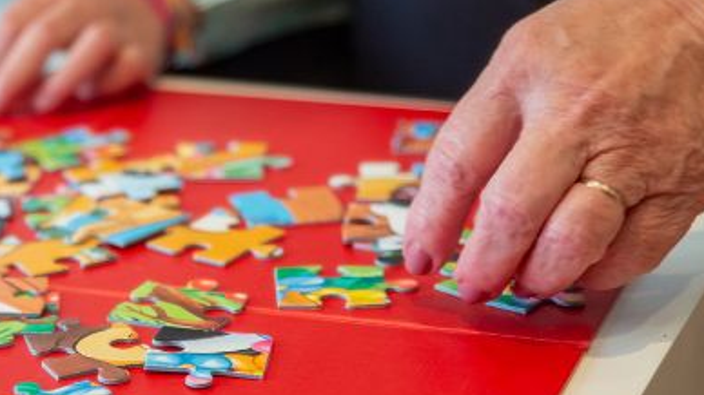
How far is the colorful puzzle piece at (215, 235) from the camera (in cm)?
90.5
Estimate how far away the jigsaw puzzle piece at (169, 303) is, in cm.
82.9
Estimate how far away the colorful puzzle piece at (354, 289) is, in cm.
84.9
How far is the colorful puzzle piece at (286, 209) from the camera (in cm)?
95.0
